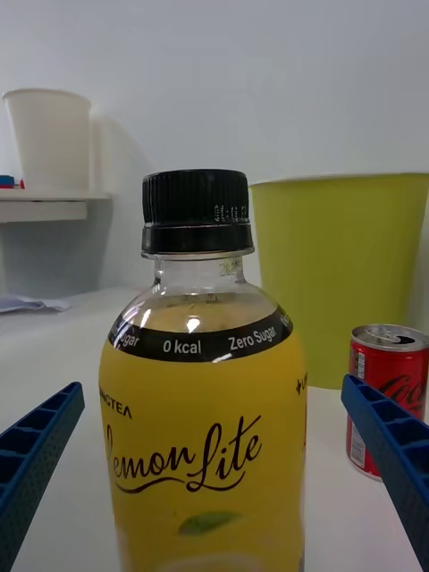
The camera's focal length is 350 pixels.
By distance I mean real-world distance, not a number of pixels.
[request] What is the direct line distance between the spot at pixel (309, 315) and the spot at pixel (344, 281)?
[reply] Just about 5.1cm.
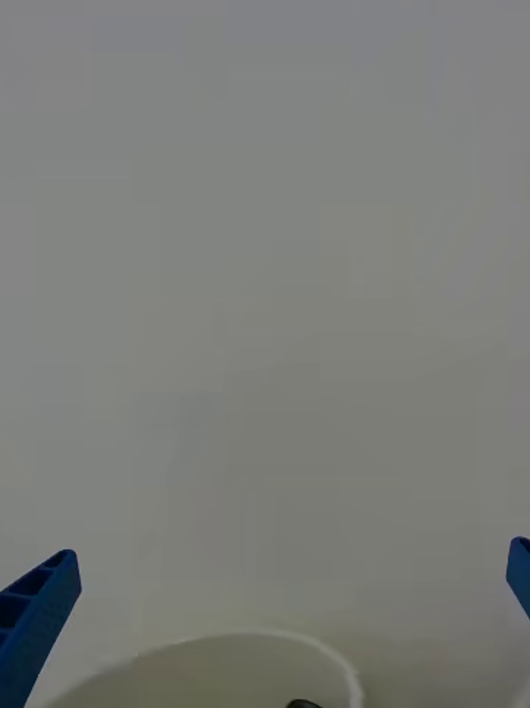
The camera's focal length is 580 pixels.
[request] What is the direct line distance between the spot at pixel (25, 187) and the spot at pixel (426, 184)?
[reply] Just about 31.3cm.
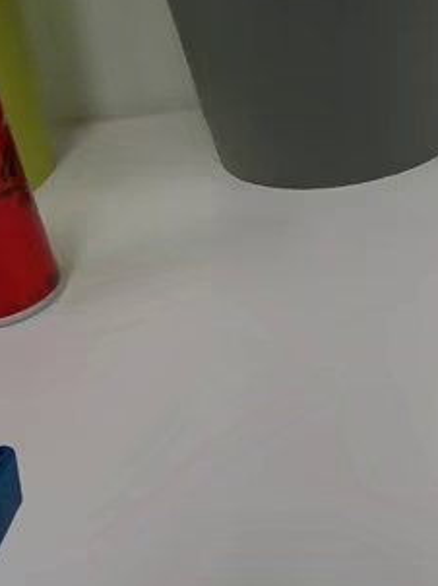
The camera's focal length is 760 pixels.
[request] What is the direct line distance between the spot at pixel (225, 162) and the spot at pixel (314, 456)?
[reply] Just about 25.6cm.
